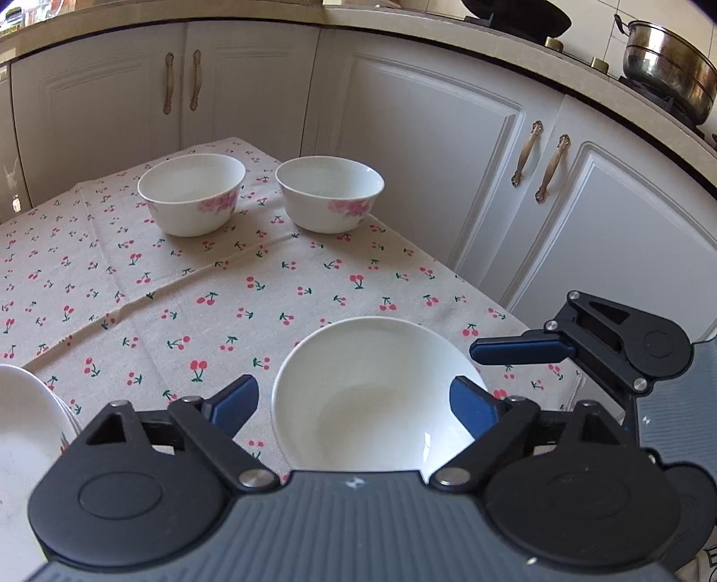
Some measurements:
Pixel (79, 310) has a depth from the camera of 21 centimeters.
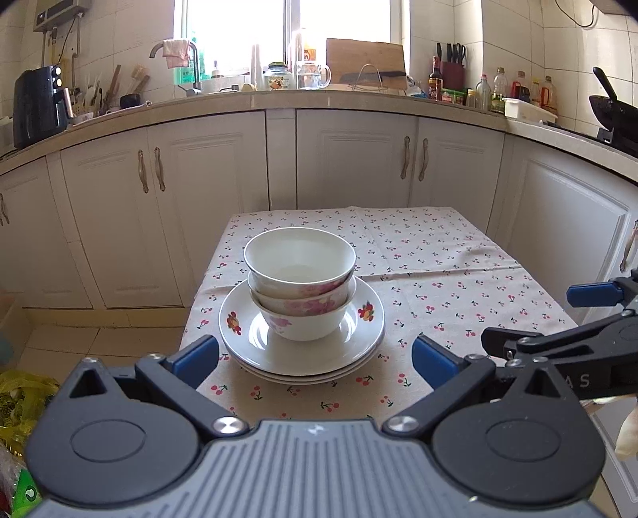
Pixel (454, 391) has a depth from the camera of 7 centimeters.
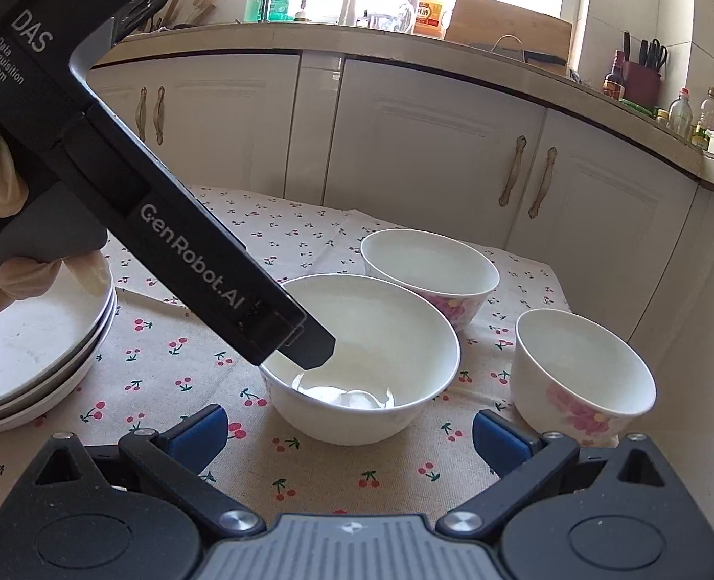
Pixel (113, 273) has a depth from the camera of 31 centimeters.
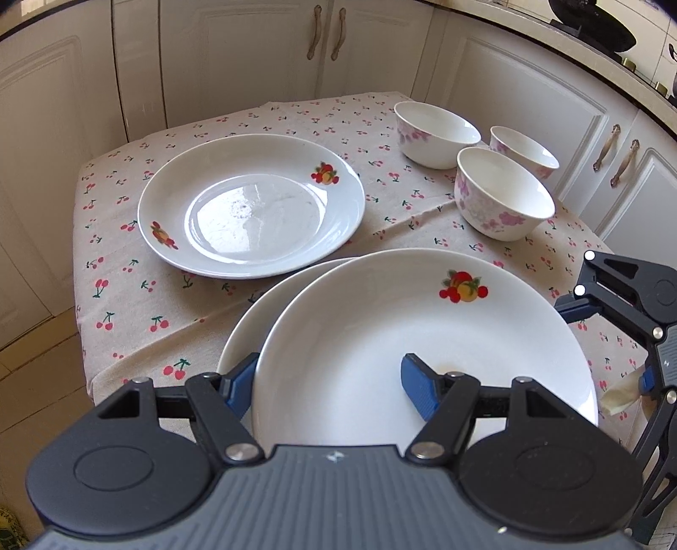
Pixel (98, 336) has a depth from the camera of 17 centimeters.
